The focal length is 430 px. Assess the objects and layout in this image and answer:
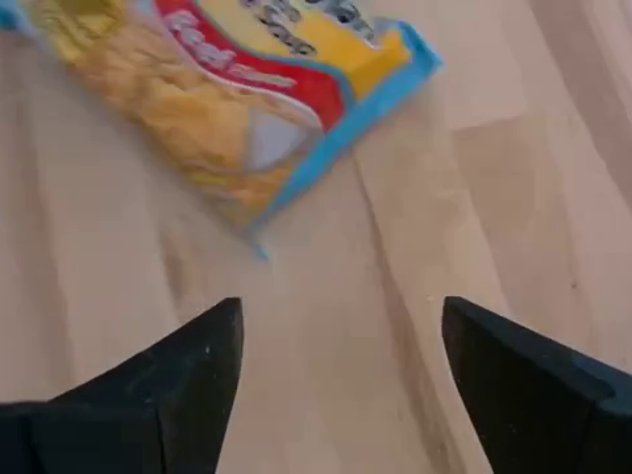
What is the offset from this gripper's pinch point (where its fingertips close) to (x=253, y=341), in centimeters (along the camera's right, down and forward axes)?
(-3.4, 2.5, 6.8)

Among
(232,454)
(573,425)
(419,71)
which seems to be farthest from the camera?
(419,71)

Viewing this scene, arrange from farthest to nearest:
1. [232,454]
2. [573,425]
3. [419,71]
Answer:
[419,71], [232,454], [573,425]

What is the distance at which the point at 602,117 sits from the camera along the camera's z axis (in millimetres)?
216

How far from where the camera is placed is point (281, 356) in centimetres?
17.7

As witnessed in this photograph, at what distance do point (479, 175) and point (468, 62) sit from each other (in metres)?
0.06

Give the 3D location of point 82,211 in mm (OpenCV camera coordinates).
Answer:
(-99, -11, 178)

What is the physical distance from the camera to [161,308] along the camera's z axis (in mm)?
175

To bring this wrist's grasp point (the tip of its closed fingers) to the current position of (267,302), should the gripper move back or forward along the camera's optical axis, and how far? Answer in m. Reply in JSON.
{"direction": "forward", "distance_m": 0.071}

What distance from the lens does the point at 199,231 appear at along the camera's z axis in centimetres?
18.2

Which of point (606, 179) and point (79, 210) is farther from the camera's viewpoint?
point (606, 179)

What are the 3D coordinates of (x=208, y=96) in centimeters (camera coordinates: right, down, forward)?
(-4.5, -5.9, 17.8)

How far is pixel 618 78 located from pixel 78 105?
0.863 ft

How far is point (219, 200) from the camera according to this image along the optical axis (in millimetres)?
185

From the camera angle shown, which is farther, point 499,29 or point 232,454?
point 499,29

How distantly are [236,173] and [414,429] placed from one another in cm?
13.1

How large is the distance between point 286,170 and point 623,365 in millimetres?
176

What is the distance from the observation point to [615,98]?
219 mm

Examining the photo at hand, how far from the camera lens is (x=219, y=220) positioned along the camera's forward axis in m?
0.18

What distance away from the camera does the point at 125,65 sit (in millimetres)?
178

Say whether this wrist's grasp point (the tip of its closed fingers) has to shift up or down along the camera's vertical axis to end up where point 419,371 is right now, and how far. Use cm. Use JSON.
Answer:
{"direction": "down", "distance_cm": 3.9}

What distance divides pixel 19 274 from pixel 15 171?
0.04 metres

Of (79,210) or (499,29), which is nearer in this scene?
(79,210)

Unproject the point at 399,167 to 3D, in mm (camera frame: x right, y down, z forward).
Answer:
(38, -32, 198)

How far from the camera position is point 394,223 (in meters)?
0.19

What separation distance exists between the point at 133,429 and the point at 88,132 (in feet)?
0.55

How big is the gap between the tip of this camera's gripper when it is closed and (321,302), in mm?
75
